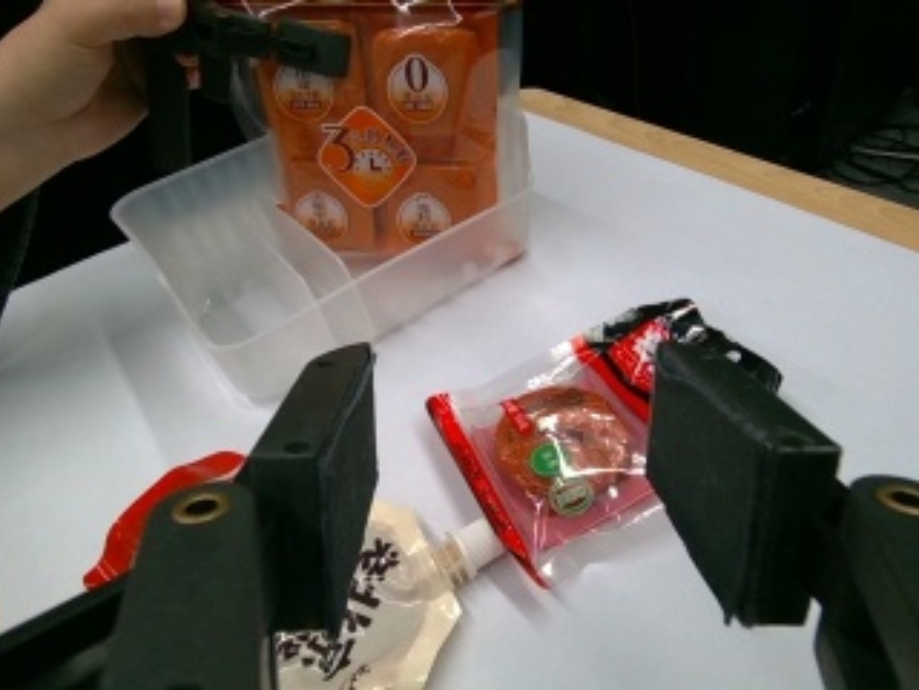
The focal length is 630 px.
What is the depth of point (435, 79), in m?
0.352
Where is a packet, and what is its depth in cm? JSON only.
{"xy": [397, 136], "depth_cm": 37.4}
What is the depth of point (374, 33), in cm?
34.2
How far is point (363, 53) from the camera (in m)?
0.348
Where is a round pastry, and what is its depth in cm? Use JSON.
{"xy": [561, 432], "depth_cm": 28.1}
